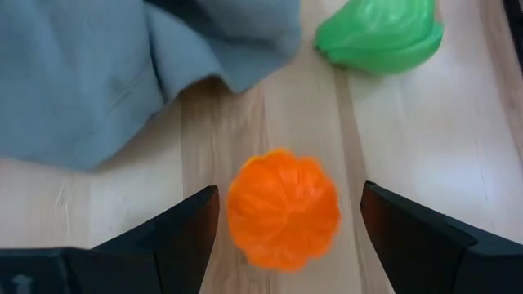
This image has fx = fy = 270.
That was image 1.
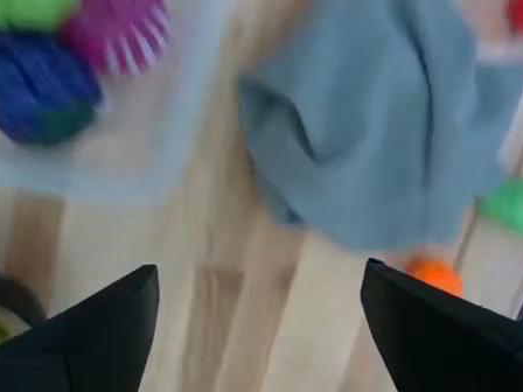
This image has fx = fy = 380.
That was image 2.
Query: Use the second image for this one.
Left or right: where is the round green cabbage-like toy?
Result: Left
